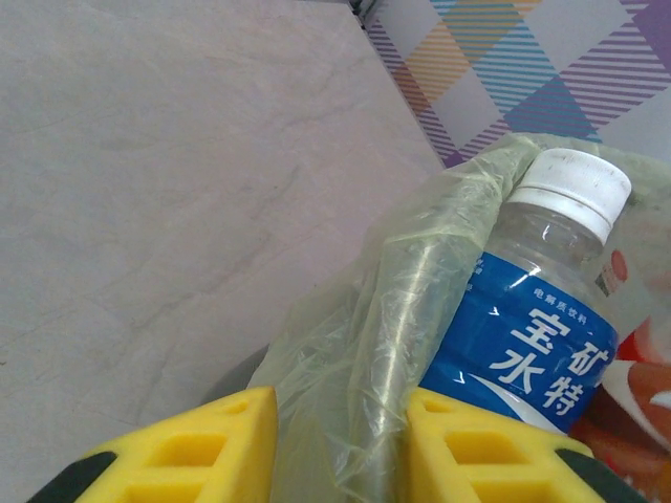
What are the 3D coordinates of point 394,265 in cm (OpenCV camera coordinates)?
(1.5, 0.3, 9.5)

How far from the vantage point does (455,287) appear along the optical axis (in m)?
0.10

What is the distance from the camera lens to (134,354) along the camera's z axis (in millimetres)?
311

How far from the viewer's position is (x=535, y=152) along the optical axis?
13.2 centimetres

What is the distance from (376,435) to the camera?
7.4 cm

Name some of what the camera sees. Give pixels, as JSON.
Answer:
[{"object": "liner", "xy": [345, 346]}]

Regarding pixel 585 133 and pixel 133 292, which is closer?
pixel 133 292

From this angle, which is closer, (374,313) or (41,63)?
(374,313)

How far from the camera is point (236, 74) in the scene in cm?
46.8

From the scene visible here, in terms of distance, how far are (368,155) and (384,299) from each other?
1.510 ft

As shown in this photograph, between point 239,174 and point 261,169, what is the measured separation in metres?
0.03

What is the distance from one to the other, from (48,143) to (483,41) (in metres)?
0.55

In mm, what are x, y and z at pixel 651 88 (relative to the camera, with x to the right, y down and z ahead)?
(365, -186, 462)

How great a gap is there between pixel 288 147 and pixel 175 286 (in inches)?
8.19

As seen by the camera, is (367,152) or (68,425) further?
(367,152)

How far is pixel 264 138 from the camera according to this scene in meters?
0.45

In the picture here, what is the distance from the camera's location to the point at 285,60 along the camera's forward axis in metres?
0.52

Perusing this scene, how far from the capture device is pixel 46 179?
32.6cm
